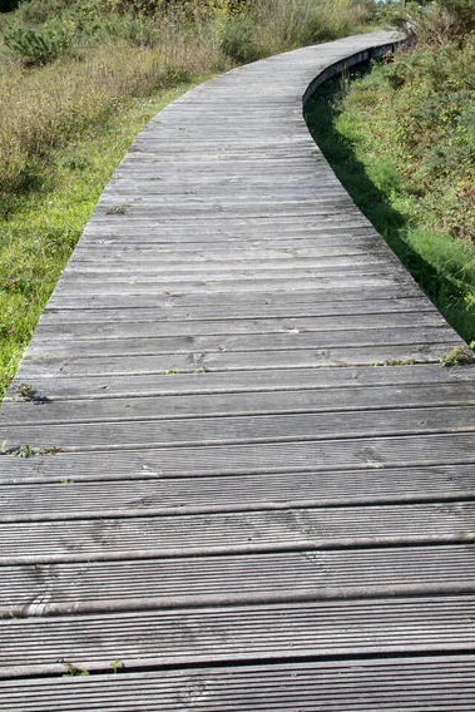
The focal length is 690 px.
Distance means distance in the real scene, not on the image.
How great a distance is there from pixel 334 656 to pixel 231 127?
6378 millimetres

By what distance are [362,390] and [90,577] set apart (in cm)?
118

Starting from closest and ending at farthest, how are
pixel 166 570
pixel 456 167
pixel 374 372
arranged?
pixel 166 570 < pixel 374 372 < pixel 456 167

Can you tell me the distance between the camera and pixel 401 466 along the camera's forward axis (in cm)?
198

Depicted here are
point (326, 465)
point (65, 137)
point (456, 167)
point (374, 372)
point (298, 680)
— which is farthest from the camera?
point (65, 137)

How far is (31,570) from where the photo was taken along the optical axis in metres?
1.62

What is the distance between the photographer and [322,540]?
1.70m

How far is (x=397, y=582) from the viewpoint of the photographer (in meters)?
1.57

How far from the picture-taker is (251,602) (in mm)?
1530

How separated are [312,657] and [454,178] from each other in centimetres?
602

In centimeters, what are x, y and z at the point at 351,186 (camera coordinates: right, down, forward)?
(118, -176, 718)

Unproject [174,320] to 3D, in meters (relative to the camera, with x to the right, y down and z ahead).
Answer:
(-0.27, -0.15, 2.97)

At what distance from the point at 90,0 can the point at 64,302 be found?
17.4 m

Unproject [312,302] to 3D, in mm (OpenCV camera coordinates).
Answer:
(340, -241, 3134)

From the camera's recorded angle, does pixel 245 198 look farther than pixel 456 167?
No

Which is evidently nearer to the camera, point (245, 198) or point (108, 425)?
point (108, 425)

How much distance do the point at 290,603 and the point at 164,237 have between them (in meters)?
2.82

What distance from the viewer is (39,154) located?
24.5 ft

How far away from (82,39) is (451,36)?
7596 mm

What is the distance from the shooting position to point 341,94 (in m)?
11.5

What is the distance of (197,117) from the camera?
7.59m

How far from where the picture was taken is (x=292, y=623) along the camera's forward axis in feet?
4.84
